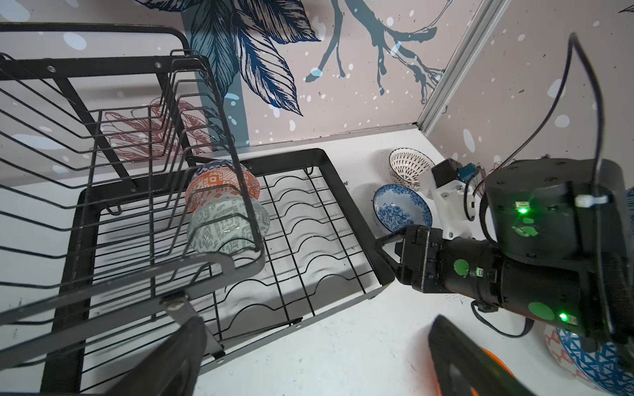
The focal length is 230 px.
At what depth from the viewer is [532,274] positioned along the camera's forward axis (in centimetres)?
18.5

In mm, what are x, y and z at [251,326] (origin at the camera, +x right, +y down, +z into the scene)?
(-97, 177, 340)

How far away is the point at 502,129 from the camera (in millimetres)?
571

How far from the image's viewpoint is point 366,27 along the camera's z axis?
1.603 feet

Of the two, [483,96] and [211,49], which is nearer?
[211,49]

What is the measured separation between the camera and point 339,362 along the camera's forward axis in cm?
33.2

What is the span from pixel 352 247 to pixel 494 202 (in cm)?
28.3

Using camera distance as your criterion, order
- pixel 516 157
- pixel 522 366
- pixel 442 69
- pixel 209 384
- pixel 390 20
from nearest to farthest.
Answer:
pixel 209 384 < pixel 522 366 < pixel 390 20 < pixel 516 157 < pixel 442 69

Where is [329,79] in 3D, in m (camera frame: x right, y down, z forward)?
(0.029, -0.264, 0.546)

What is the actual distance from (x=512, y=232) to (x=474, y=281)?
0.067m

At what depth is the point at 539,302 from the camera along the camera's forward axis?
180 mm

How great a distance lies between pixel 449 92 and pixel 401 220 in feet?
1.438

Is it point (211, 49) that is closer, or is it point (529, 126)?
point (211, 49)

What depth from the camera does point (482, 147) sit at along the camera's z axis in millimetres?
626

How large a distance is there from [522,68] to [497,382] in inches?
26.93

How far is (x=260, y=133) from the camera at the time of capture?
0.576 metres

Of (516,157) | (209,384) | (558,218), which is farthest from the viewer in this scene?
(516,157)

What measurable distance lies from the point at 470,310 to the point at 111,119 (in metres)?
0.736

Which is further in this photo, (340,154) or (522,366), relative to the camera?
(340,154)

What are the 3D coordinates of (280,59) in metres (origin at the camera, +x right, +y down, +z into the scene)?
(-0.077, -0.268, 0.473)

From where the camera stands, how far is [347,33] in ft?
1.590

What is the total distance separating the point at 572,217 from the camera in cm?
15.3

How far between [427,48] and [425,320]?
0.585 metres
